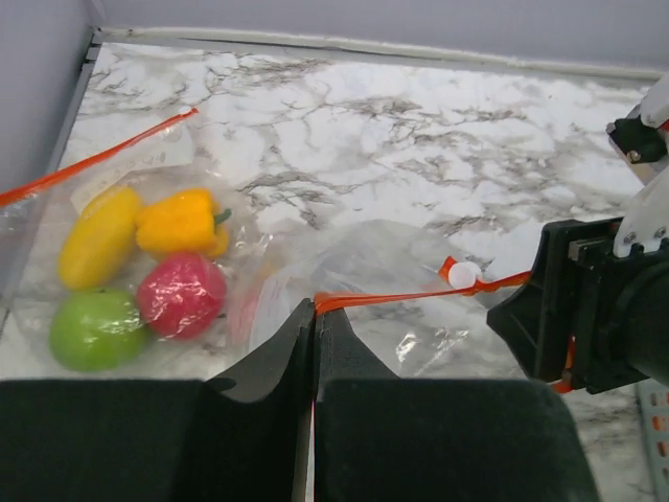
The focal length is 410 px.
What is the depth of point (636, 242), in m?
0.20
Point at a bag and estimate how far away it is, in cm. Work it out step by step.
Pixel: (140, 235)
Opposite edges: (17, 324), (253, 218)
Apparent span = sqrt((253 - 17)^2 + (324 - 218)^2) = 259 px
Actual span: about 26.1 cm
Distance = focal length * actual span / apparent span = 410 * 26.1 / 259 = 41.3 cm
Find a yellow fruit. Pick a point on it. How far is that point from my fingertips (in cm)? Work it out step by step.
Where the fingertips would meet: at (318, 307), depth: about 14.9 cm
Yellow fruit: at (98, 245), depth: about 38.3 cm
Ahead = object depth - fingertip depth = 38.3 - 14.9 = 23.4 cm
Right of the fingertips: about -21.8 cm
Down from the fingertips: about -2.9 cm
Total distance = sqrt(ahead^2 + right^2 + down^2) = sqrt(23.4^2 + (-21.8)^2 + (-2.9)^2) = 32.1 cm
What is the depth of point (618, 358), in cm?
21.8
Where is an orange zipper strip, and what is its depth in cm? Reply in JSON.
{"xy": [59, 177], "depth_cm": 43.5}
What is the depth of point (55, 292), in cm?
42.4
